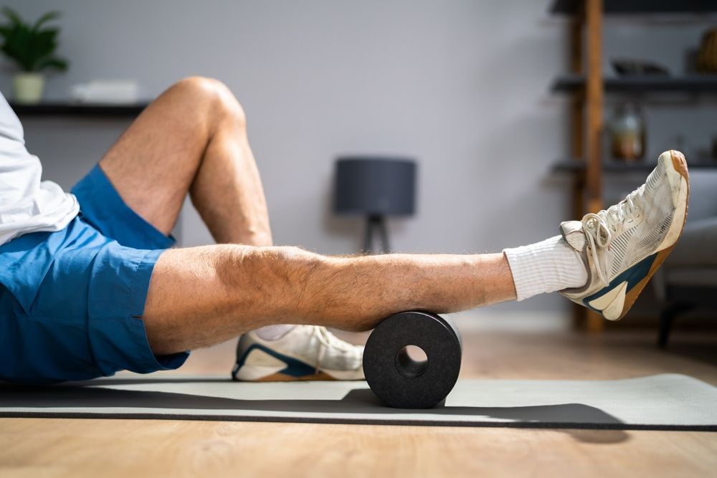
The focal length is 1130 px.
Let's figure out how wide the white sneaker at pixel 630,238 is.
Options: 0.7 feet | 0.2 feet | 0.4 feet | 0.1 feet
0.4 feet
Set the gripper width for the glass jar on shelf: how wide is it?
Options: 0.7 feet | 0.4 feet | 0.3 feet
0.4 feet
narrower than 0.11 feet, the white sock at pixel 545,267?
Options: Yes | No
No
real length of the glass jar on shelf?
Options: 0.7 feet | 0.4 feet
0.7 feet
